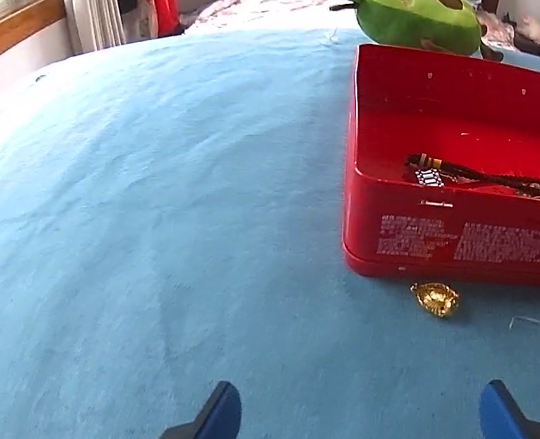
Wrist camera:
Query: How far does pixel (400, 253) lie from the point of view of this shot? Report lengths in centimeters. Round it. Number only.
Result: 21
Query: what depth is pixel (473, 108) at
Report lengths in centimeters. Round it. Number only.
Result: 36
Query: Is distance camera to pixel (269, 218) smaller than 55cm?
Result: yep
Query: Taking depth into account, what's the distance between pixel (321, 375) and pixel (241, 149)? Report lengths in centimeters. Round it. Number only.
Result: 22
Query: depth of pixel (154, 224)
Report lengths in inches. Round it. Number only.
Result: 11
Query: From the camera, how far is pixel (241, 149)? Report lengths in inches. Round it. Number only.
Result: 13
